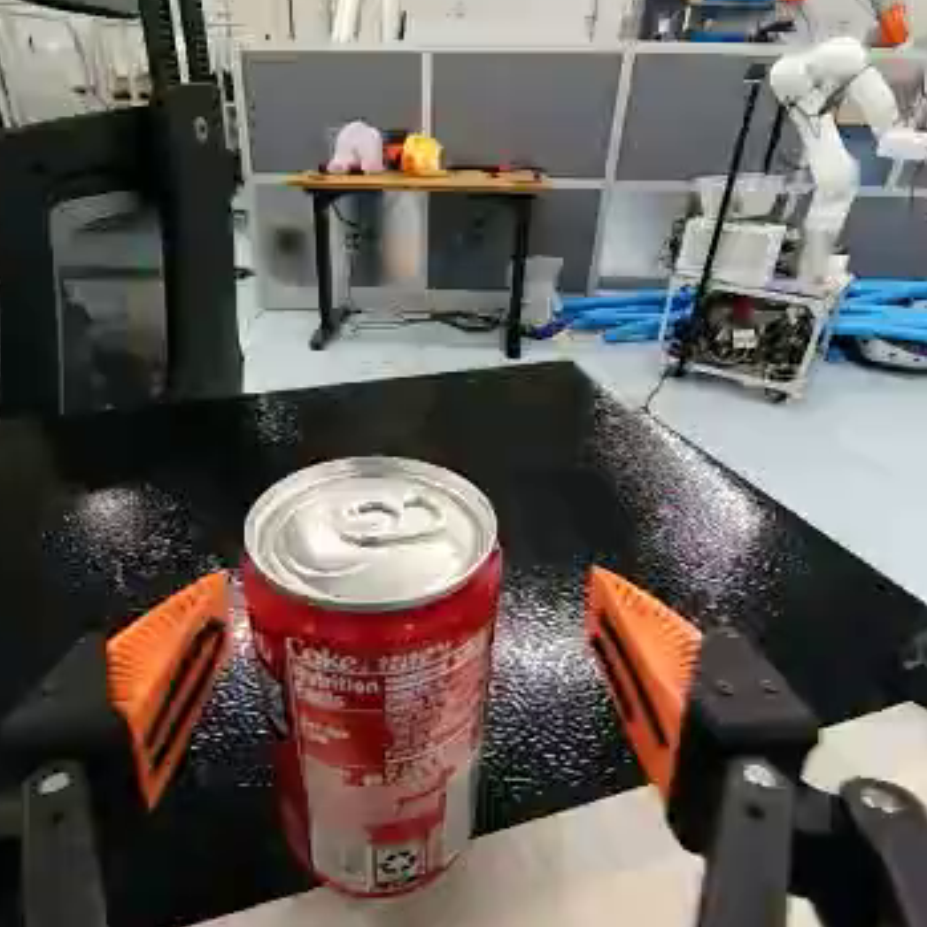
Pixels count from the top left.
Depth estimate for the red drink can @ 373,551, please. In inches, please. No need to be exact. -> It's roughly 5 in from the lens.
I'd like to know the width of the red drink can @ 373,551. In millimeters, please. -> Looks like 48 mm.
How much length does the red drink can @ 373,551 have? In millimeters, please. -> Around 110 mm long.
